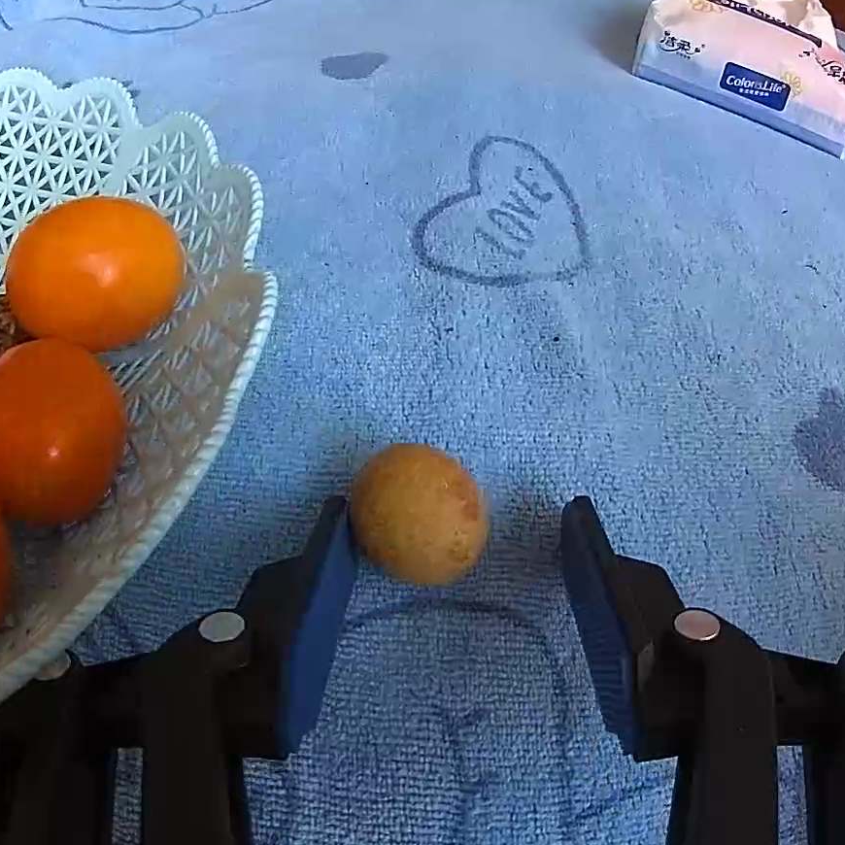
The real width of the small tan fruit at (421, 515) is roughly 2.8 cm.
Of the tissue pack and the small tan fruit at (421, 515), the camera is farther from the tissue pack.
